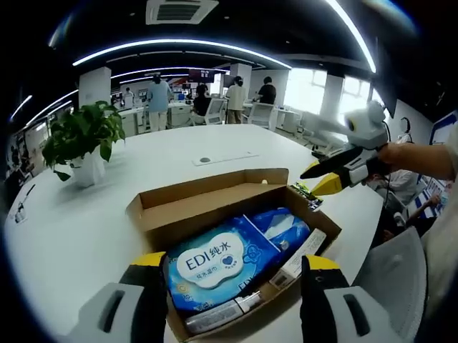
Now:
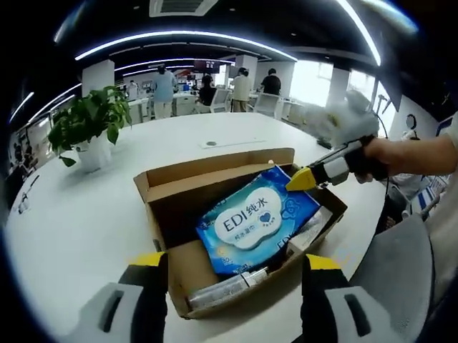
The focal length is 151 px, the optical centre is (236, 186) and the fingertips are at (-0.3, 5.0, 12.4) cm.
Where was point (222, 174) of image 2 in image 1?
[216, 196]
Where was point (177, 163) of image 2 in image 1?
[170, 185]
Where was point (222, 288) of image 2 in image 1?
[216, 313]
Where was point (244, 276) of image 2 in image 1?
[237, 301]
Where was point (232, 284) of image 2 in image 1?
[226, 308]
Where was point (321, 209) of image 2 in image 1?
[314, 232]
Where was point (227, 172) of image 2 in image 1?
[222, 193]
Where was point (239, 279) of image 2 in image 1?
[232, 304]
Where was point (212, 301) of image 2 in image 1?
[208, 325]
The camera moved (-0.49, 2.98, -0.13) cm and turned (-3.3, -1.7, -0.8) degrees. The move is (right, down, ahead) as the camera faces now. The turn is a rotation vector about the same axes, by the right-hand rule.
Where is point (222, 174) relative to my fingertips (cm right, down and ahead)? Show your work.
Match in image 1: (216, 196)
Lens distortion: small
With the camera's turn undone = (216, 196) rotated by (3.3, 1.7, 0.8) degrees = (221, 187)
Parallax in y = 187 - 174 = 13 px
Pixels from centre = 187 - 186 = 1 px
Depth = (focal length * move down - pixels from centre * move ahead) / parallax = (151 * 2.98 - 1 * (-0.13)) / 13 = (449.98 - (-0.13)) / 13 = 450.11 / 13 = 34.6 cm
Right of the camera: about -3.1 cm
Down from the camera: about -2.9 cm
From the fingertips = (right, down, depth) - fingertips = (-3.1, -2.9, 34.6) - (-0.3, 5.0, 12.4) = (-2.8, -7.9, 22.2) cm
Between the fingers? no
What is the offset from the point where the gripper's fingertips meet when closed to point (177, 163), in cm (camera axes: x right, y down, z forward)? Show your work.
Match in image 1: (170, 185)
Lens distortion: too large to triangulate
Depth by eye: about 33.2 cm
Right of the camera: about -13.9 cm
Down from the camera: about -5.4 cm
From the fingertips = (right, down, depth) - fingertips = (-13.9, -5.4, 33.2) - (-0.3, 5.0, 12.4) = (-13.6, -10.4, 20.8) cm
Between the fingers? no
